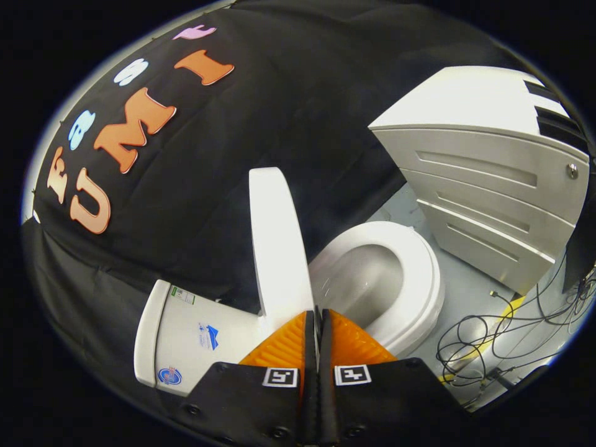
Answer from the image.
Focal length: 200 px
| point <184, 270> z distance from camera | 104.5 cm |
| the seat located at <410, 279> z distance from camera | 30.8 cm |
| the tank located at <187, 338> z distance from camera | 34.5 cm |
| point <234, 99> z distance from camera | 71.7 cm |
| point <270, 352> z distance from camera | 8.5 cm |
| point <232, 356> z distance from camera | 37.0 cm |
